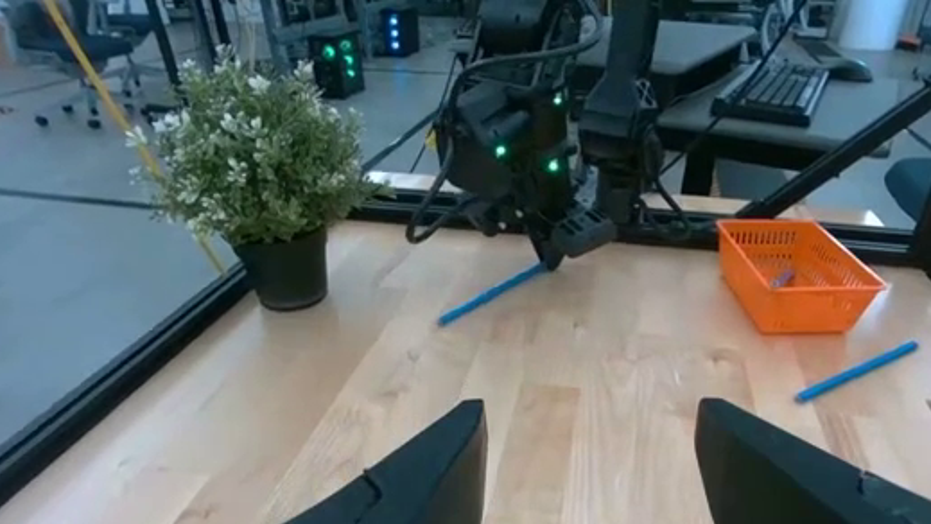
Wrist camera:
<question>Tell me the sideways offset of the potted plant relative to the end effector.
(A) left by 23.2 cm
(B) right by 23.2 cm</question>
<answer>A</answer>
<question>Teleop check — nudging the hand 20 cm forward, would it still be short of the potted plant?
(A) No
(B) Yes</question>
<answer>B</answer>
<question>in my own camera frame should I move up or down so I'm pointing straight at the potted plant
(A) down
(B) up</question>
<answer>B</answer>
